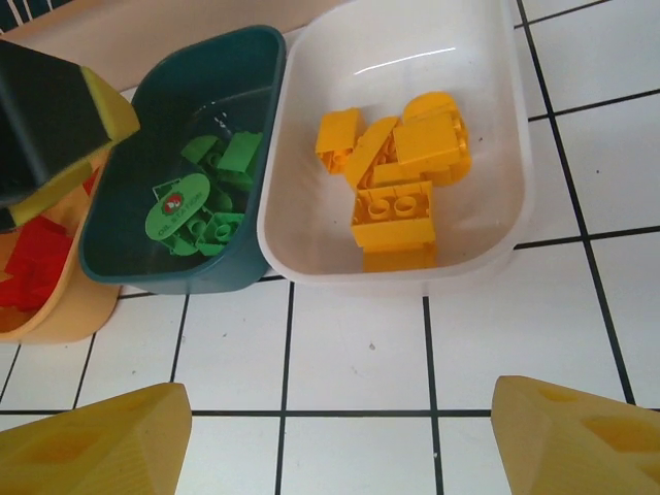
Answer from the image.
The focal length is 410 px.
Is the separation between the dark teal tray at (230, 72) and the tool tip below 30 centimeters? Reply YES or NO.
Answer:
NO
